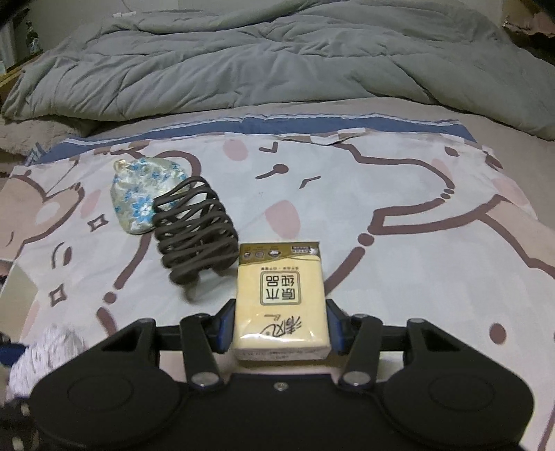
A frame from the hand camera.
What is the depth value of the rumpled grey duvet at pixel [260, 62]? 427 millimetres
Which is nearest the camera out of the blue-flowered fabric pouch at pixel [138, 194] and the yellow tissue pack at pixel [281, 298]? The yellow tissue pack
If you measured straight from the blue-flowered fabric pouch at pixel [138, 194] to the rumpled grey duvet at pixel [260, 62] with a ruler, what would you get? 379 millimetres
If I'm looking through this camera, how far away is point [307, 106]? 427 millimetres
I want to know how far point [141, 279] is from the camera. 198 millimetres
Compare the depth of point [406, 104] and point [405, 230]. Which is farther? Point [406, 104]
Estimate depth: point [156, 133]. 363 millimetres
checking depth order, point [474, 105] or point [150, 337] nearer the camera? Point [150, 337]
